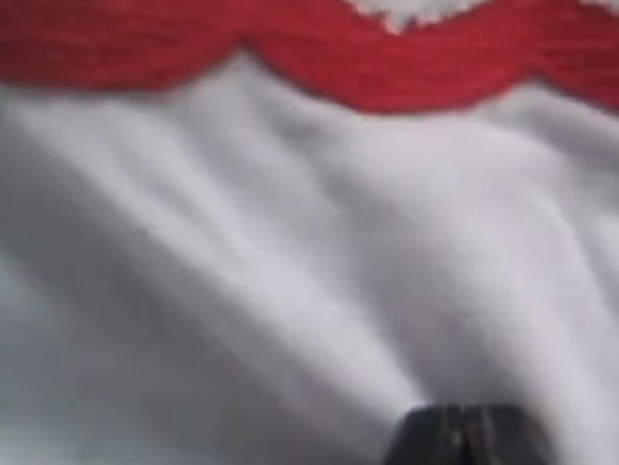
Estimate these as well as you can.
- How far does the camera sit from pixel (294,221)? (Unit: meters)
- 0.121 meters
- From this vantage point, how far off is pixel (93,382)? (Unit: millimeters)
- 122 millimeters
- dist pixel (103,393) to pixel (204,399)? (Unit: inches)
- 0.4 inches
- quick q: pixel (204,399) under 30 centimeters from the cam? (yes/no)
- Yes
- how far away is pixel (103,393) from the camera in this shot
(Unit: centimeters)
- 12.2 centimeters
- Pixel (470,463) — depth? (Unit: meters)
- 0.103 meters
